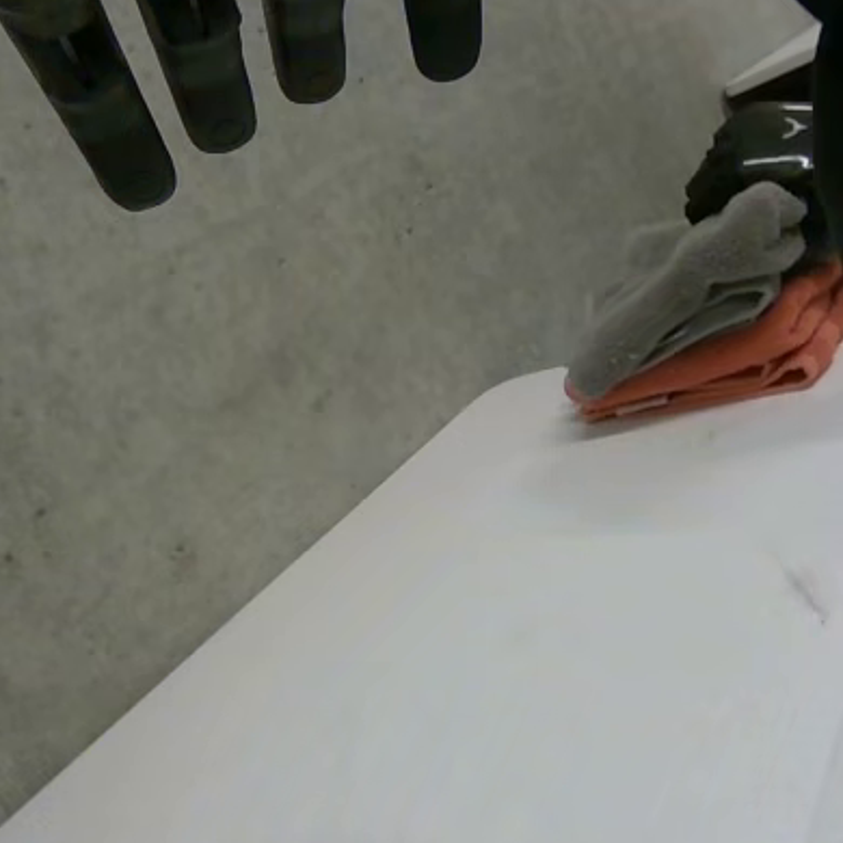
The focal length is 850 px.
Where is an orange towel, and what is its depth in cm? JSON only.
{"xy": [781, 355], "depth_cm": 60.0}
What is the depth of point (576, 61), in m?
1.31
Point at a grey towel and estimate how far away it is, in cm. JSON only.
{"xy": [694, 282], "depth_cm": 59.4}
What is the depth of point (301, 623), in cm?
65.4
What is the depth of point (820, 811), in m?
0.30
